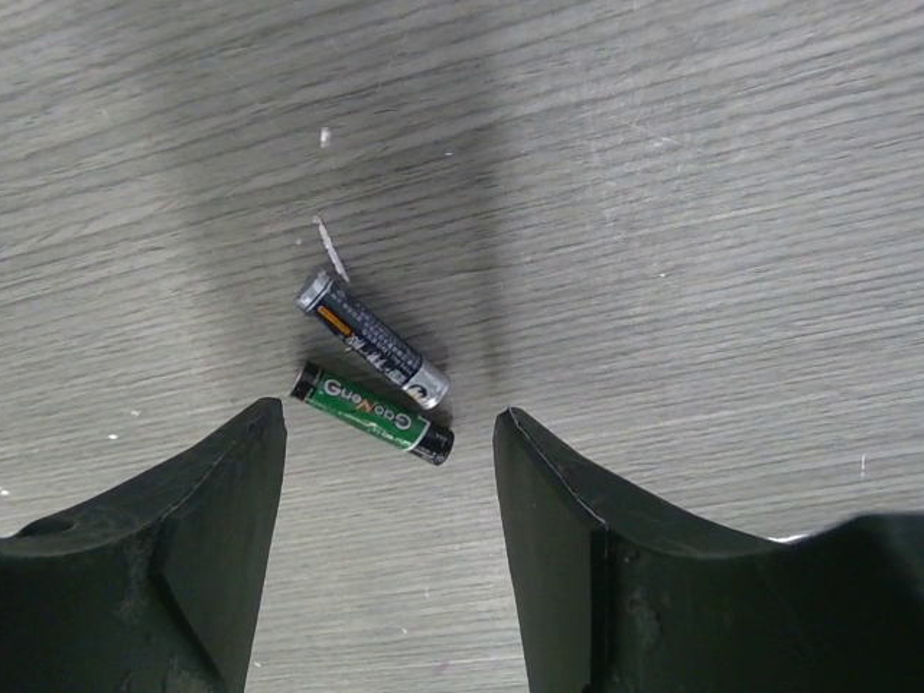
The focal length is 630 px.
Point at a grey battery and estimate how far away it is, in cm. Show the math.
Position in the image: (373, 340)
Edges: (306, 283), (444, 395)
Size in the image = sqrt((444 - 306)^2 + (395 - 283)^2) = 178 px
Actual size ≈ 4.3 cm
Depth = focal length * actual size / size in the image = 630 * 4.3 / 178 = 15.2 cm
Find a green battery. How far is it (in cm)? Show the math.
Position in the image: (373, 412)
Edges: (298, 378), (449, 450)
Size in the image = sqrt((449 - 298)^2 + (450 - 378)^2) = 167 px
Actual size ≈ 4.3 cm
Depth = focal length * actual size / size in the image = 630 * 4.3 / 167 = 16.2 cm
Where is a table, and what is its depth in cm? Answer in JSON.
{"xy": [724, 217], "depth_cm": 13.6}
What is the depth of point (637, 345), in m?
0.152
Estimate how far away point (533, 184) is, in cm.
13.5
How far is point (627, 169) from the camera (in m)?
0.132
